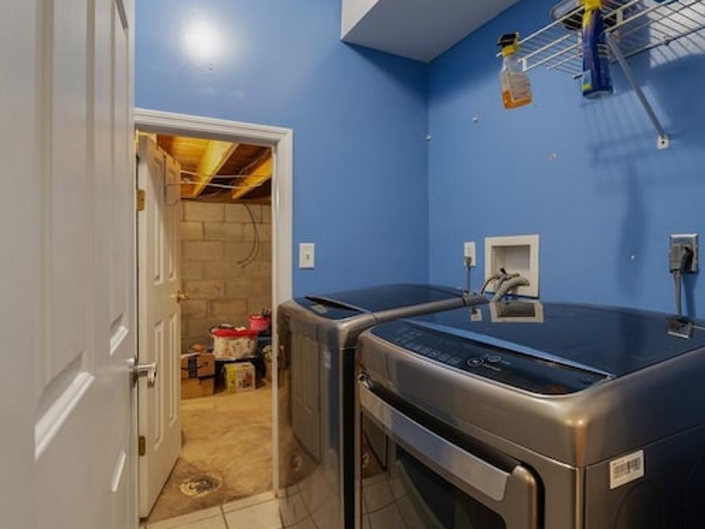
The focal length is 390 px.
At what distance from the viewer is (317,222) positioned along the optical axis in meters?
1.96

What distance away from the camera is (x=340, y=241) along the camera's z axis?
2.02 meters

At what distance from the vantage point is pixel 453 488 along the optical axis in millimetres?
731

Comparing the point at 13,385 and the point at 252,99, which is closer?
the point at 13,385

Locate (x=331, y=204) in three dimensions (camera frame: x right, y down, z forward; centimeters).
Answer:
(-10, -30, 199)

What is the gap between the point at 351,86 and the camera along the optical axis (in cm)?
204

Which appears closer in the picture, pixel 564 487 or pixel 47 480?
pixel 47 480

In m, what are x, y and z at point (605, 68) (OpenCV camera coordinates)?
(0.74, -0.57, 1.17)

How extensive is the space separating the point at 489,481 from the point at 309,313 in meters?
0.88

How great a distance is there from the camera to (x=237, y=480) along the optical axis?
214cm

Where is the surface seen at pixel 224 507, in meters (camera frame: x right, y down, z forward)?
(-0.62, 1.18, 1.90)

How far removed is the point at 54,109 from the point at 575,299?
1.60m

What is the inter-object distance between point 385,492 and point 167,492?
1550mm

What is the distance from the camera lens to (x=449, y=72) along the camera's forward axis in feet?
6.82

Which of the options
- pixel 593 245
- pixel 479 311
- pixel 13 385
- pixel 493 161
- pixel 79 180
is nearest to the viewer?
pixel 13 385

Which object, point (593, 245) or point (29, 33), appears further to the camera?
point (593, 245)

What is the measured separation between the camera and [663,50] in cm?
121

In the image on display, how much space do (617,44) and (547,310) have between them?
862 millimetres

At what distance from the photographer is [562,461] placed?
0.55 metres

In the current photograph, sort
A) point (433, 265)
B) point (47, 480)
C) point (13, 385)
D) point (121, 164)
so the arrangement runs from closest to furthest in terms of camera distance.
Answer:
point (13, 385)
point (47, 480)
point (121, 164)
point (433, 265)

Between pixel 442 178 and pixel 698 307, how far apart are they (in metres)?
1.26

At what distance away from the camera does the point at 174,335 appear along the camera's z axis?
2.34 metres

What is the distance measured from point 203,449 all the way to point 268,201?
3.19 m
